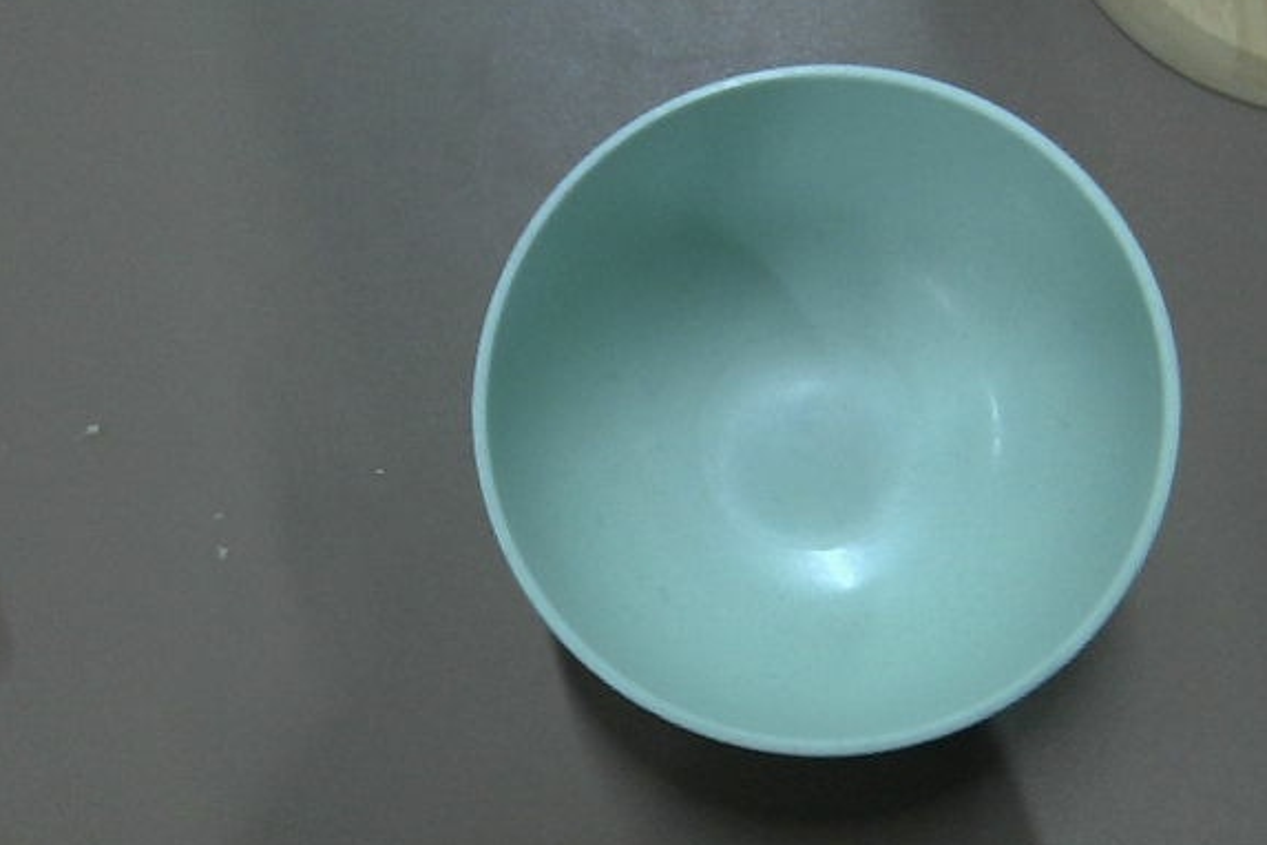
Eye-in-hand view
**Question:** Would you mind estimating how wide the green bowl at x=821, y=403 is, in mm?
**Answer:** 135 millimeters

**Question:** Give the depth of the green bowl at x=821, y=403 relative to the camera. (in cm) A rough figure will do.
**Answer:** 25 centimeters

